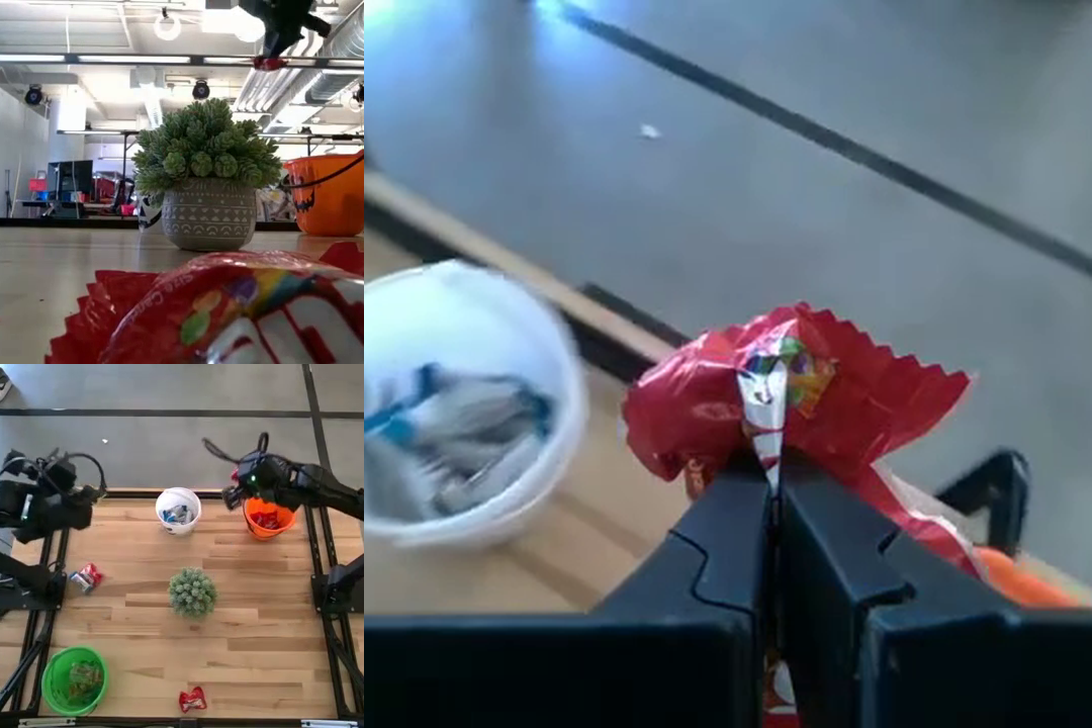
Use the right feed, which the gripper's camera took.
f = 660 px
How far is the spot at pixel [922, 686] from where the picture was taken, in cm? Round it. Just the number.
5
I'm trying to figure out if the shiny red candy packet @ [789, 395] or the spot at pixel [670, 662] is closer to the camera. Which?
spot at pixel [670, 662]
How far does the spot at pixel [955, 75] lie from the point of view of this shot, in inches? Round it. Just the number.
84
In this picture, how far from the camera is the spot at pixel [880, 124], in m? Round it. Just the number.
1.97
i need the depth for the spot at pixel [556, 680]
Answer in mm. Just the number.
34
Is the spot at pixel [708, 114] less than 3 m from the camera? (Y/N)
Y
